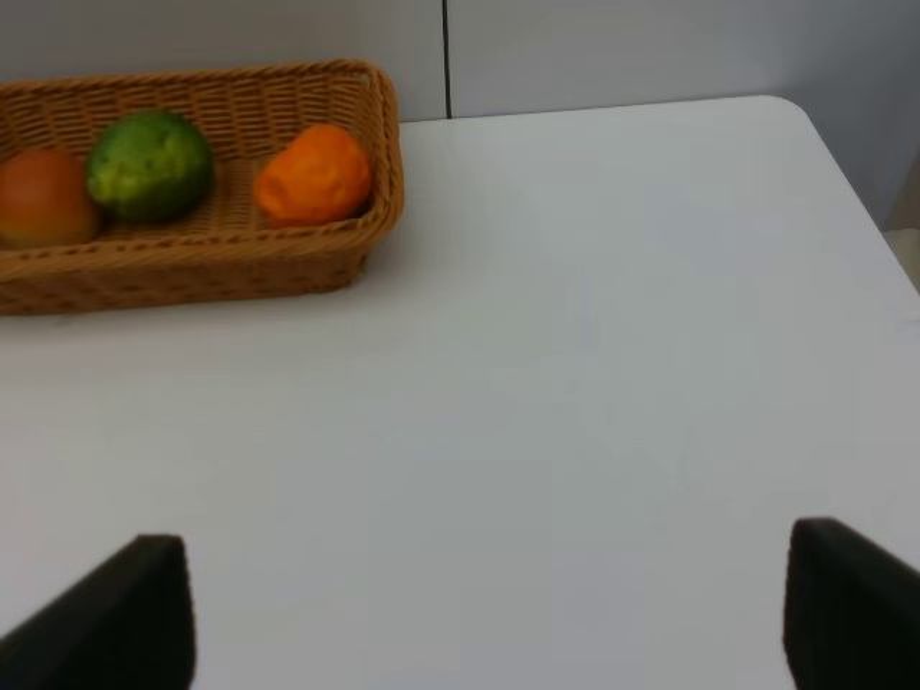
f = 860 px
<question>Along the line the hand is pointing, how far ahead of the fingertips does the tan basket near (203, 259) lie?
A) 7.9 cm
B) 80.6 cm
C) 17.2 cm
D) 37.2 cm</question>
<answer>D)</answer>
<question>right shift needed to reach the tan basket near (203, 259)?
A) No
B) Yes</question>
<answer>A)</answer>
